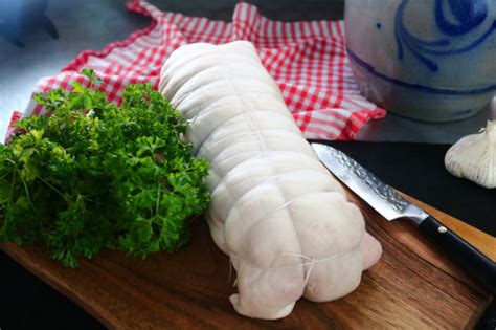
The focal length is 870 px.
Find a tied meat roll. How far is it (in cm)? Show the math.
Location: (266, 183)
Endpoints: (197, 45), (322, 301)
Size in pixels = sqrt((322 - 197)^2 + (301 - 45)^2) = 285 px
Real size ≈ 24.0 cm
Depth = focal length * real size / size in pixels = 870 * 24.0 / 285 = 73.3 cm
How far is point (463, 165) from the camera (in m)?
0.907
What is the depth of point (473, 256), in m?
0.751
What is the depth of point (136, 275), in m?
0.755
